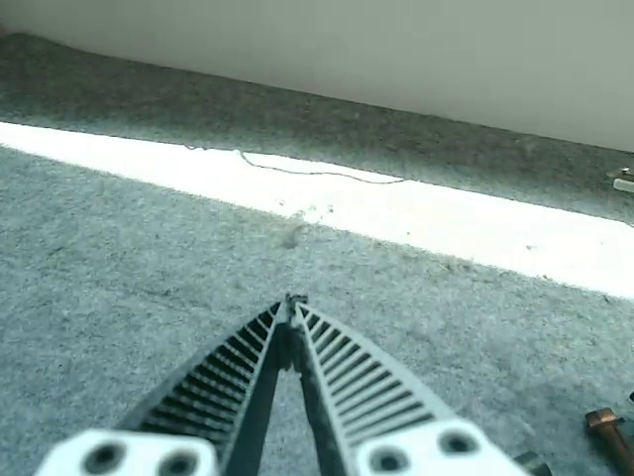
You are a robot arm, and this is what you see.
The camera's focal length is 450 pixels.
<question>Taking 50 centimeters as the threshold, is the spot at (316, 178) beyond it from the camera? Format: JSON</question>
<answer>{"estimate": false}</answer>
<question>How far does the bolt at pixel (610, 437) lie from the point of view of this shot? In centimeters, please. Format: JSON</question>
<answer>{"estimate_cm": 24}</answer>
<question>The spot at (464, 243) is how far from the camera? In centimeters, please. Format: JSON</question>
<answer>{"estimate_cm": 35}</answer>
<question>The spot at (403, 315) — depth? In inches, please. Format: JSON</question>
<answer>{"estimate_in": 12}</answer>
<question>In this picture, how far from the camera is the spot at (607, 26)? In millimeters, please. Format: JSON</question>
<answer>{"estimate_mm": 391}</answer>
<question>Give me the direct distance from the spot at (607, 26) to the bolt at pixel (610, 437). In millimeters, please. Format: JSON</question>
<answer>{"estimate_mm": 344}</answer>
